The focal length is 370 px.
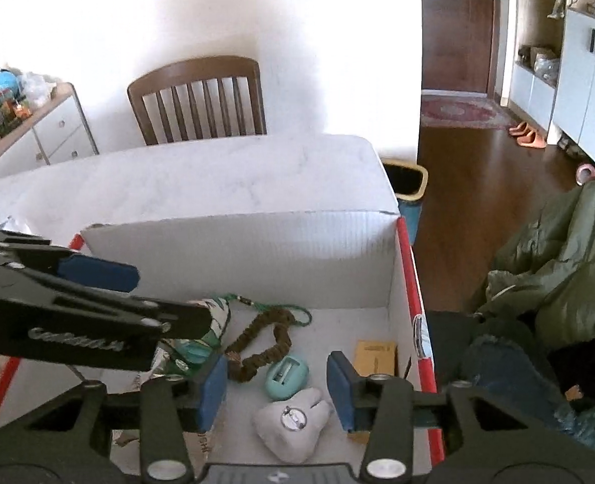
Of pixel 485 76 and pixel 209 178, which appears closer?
pixel 209 178

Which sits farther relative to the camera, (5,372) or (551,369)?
(551,369)

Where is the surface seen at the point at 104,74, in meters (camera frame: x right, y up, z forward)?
(-0.708, 0.645, 1.168)

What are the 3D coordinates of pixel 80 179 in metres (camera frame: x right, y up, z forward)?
(-0.402, 0.124, 0.609)

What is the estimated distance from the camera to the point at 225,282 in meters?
0.326

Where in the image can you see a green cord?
(308, 315)

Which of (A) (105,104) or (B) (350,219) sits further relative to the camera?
(A) (105,104)

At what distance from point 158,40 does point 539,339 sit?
1.371 meters

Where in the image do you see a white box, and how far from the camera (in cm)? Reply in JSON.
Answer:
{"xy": [241, 247], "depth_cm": 30.1}

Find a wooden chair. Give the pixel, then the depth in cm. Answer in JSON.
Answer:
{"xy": [199, 97], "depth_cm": 117.2}

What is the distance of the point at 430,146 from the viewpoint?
6.825 feet

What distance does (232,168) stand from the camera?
55.7 cm

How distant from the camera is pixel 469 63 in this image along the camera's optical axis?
8.275ft

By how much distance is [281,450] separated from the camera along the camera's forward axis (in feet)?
0.734

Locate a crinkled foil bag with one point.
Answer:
(161,362)

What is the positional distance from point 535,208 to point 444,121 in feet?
3.185

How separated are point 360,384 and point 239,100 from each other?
119.8 centimetres

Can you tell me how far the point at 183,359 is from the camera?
27.8 cm

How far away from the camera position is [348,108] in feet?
4.198

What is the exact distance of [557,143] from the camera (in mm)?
2018

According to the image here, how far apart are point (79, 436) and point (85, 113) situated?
155.5 cm

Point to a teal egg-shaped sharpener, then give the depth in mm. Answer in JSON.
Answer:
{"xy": [287, 377], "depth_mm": 270}
